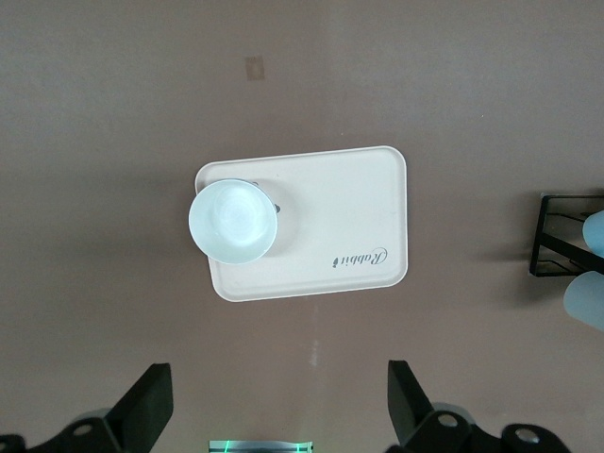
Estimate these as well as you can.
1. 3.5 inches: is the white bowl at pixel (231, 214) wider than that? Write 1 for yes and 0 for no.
1
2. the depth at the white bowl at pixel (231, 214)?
21.0 inches.
